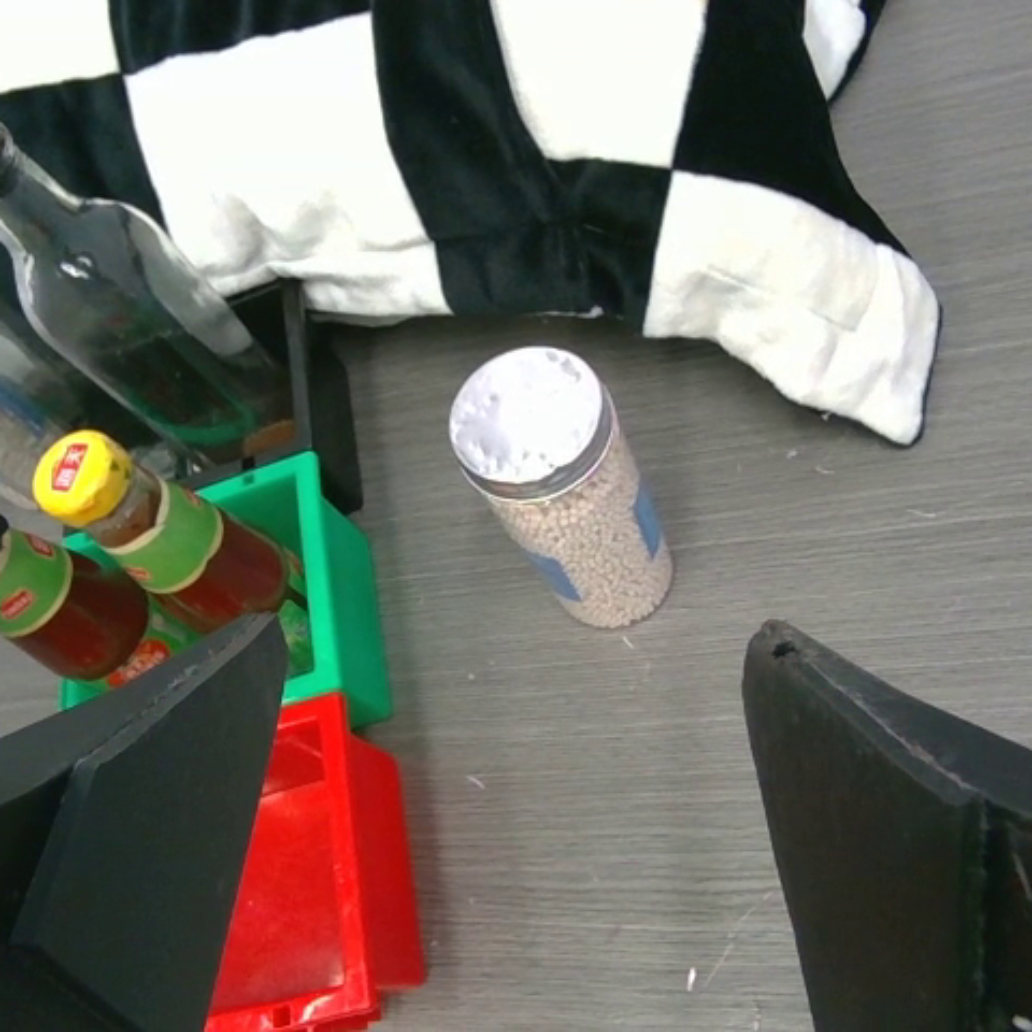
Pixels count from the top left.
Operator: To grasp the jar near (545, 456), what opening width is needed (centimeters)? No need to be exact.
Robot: 6 cm
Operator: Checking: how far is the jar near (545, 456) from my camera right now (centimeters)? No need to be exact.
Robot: 32 cm
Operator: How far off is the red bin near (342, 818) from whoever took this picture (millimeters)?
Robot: 357 mm
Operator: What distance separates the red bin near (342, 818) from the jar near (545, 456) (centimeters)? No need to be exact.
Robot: 16 cm
